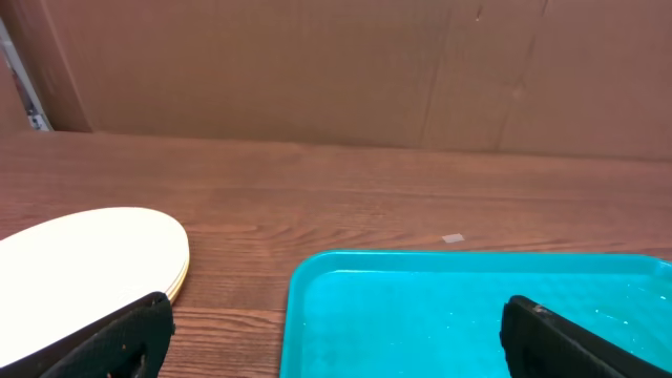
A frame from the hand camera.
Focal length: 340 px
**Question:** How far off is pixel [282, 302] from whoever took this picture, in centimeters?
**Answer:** About 30.6 centimeters.

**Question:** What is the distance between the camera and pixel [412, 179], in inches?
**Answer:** Roughly 20.6 inches.

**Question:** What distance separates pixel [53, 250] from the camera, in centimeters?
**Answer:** Depth: 33.7 centimeters.

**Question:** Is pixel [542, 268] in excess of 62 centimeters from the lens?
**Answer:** Nope

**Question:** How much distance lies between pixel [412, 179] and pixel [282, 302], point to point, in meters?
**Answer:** About 0.297 meters apart.

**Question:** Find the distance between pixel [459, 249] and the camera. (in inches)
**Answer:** Depth: 15.2 inches.

